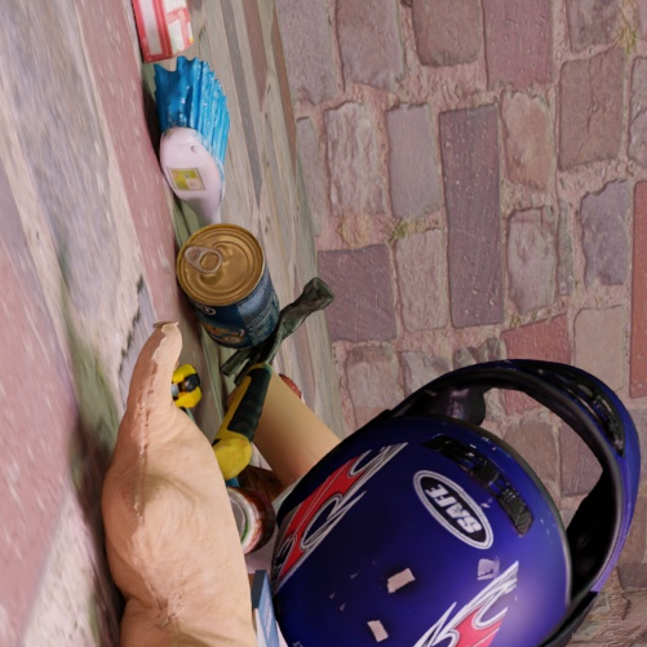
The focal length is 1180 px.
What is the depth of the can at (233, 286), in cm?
104.7
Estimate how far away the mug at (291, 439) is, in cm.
120.5
